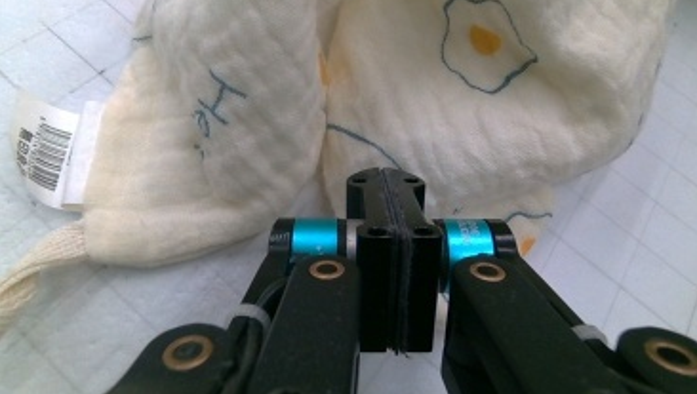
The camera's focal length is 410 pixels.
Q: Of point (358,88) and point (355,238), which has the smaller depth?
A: Point (355,238).
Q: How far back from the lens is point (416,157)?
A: 104 mm.
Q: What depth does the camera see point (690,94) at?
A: 178 mm.
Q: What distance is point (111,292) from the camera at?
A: 103 mm.
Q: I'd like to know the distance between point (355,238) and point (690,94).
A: 184 mm.
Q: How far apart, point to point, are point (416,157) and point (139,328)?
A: 81 mm.
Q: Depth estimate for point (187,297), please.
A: 107 mm.
